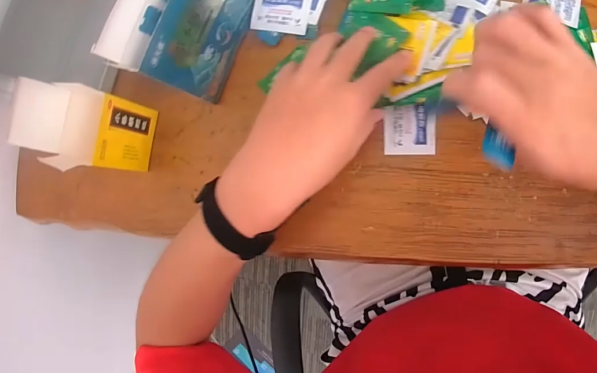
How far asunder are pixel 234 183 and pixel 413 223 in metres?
0.175

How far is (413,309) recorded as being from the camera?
18.68 inches

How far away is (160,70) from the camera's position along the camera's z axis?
30.1 centimetres

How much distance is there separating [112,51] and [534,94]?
1.087 ft

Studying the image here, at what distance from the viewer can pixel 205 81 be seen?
14.31 inches

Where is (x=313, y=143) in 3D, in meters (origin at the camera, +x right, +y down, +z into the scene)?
(0.011, -0.032, 0.260)

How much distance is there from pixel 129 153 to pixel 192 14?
18.0 cm

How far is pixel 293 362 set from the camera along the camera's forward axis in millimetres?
506

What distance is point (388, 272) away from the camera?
52.2cm

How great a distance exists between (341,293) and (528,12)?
1.600ft

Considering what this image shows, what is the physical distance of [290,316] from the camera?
518 mm

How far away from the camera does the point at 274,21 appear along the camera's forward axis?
0.368 m

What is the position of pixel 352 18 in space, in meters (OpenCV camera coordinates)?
(0.051, -0.175, 0.337)

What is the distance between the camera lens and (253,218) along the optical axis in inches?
10.55

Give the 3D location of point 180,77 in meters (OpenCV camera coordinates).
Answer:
(-0.121, -0.104, 0.329)

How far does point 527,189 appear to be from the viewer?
0.294 m
